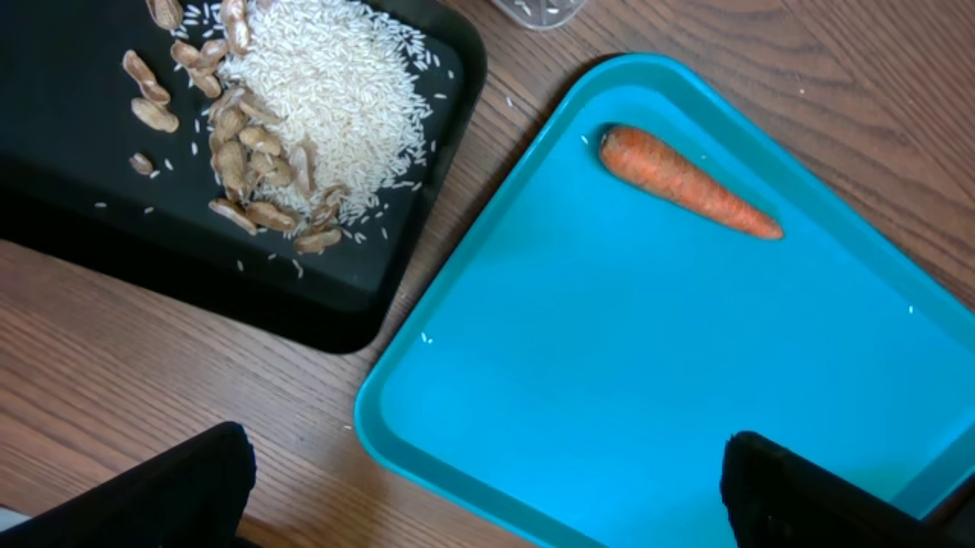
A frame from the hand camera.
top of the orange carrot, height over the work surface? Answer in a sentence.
The top of the orange carrot is 24 mm above the work surface.
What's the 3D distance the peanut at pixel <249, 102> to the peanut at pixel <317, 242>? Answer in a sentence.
The 3D distance between the peanut at pixel <249, 102> and the peanut at pixel <317, 242> comes to 82 mm.
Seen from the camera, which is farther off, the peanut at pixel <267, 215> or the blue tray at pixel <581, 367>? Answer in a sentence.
Looking at the peanut at pixel <267, 215> and the blue tray at pixel <581, 367>, the one further back is the blue tray.
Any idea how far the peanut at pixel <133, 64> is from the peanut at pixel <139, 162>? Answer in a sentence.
The 3D distance between the peanut at pixel <133, 64> and the peanut at pixel <139, 162> comes to 50 mm.
